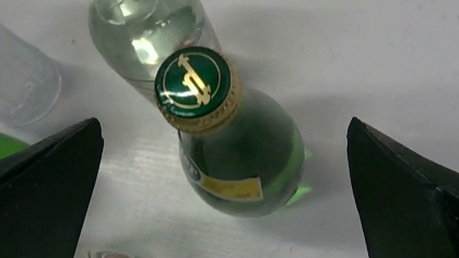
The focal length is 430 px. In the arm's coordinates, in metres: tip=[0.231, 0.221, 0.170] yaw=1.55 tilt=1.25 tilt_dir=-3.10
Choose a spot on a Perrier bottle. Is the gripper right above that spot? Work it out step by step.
Perrier bottle: pixel (242, 144)
Where the gripper would land: (222, 132)
Offset right in the image: about 0.003 m
Offset up in the image: about 0.001 m
Image right, in the arm's axes = (cos(yaw), sin(yaw)) = (cos(1.55), sin(1.55)) = (0.021, 1.000)
Image up, in the arm's axes = (-sin(yaw), cos(yaw)) = (-1.000, 0.021)
Move = offset right * image right + offset up * image up = 0.003 * (0.021, 1.000) + 0.001 * (-1.000, 0.021) = (-0.001, 0.003) m
Target = tip + move = (0.231, 0.221) + (-0.001, 0.003) = (0.230, 0.224) m
Distance to move = sqrt((-0.001)^2 + 0.003^2) = 0.003 m
Lined up (within 0.02 m)? 0.003 < 0.02, so yes
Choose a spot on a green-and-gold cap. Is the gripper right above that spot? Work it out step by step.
Green-and-gold cap: pixel (198, 82)
Where the gripper would land: (222, 132)
Offset right in the image: about -0.003 m
Offset up in the image: about 0.011 m
Image right, in the arm's axes = (cos(yaw), sin(yaw)) = (cos(1.55), sin(1.55)) = (0.021, 1.000)
Image up, in the arm's axes = (-sin(yaw), cos(yaw)) = (-1.000, 0.021)
Move = offset right * image right + offset up * image up = -0.003 * (0.021, 1.000) + 0.011 * (-1.000, 0.021) = (-0.011, -0.003) m
Target = tip + move = (0.231, 0.221) + (-0.011, -0.003) = (0.220, 0.218) m
Distance to move = sqrt((-0.011)^2 + (-0.003)^2) = 0.011 m
Lined up (within 0.02 m)? 0.011 < 0.02, so yes
